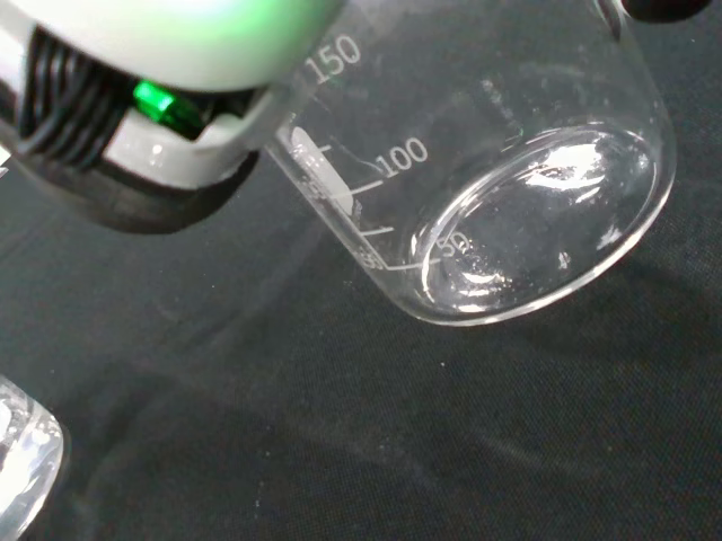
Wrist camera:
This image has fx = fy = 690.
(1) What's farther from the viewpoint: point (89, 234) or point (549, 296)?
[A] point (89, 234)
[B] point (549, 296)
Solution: A
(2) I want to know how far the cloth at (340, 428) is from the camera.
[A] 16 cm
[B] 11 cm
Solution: A
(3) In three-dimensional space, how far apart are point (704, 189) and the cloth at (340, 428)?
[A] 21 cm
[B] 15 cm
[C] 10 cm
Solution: C
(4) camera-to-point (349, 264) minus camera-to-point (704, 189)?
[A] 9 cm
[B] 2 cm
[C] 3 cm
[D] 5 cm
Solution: D
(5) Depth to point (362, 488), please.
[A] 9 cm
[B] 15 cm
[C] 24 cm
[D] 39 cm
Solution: B
